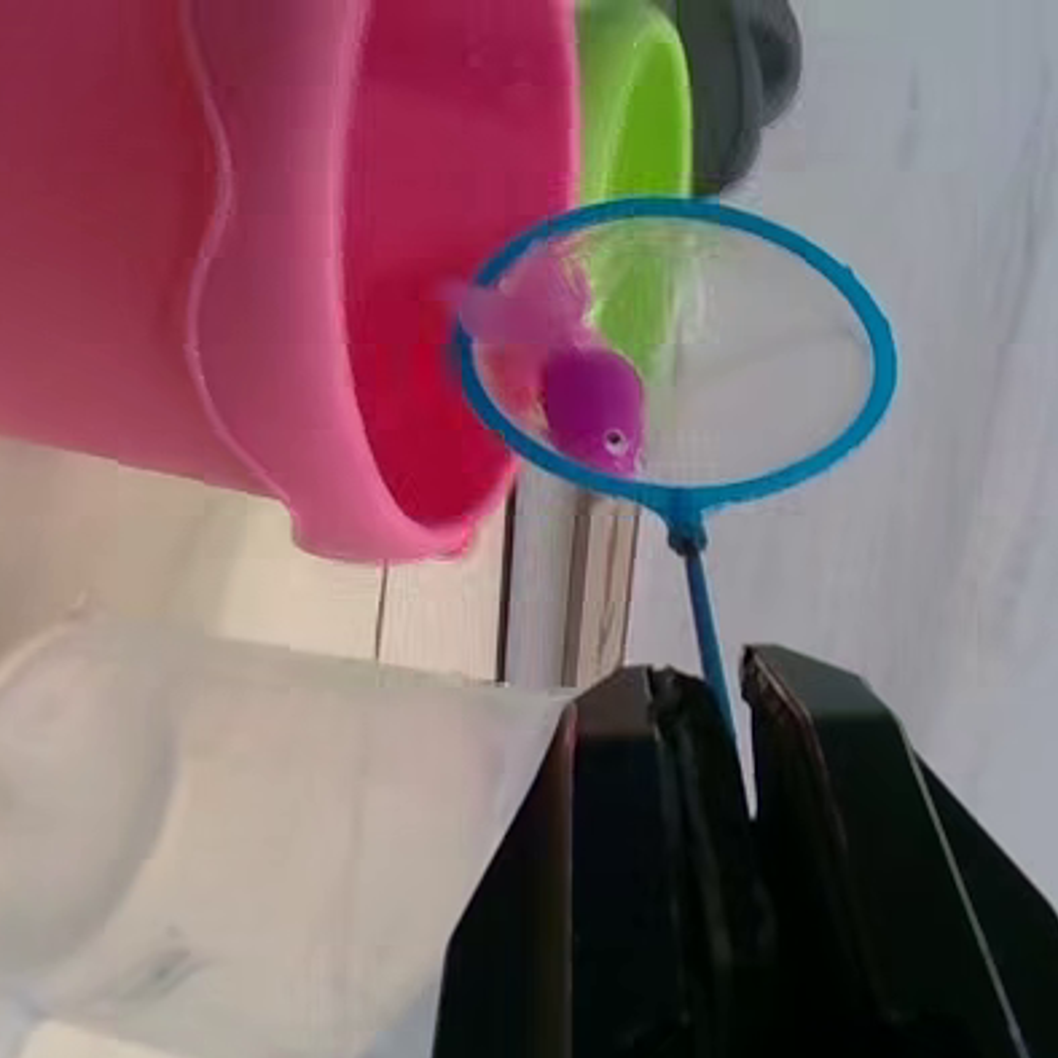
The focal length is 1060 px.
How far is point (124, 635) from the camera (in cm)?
23.9
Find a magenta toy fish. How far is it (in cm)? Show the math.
Location: (589, 401)
Edge pixels: (506, 274), (622, 474)
Size in pixels = √((622 - 506)² + (474 - 274)²) = 231 px
Real size ≈ 3.6 cm
Distance from the camera = focal length × real size / size in pixels = 1060 × 3.6 / 231 = 16.5 cm
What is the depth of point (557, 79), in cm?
20.4
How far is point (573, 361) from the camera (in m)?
0.168
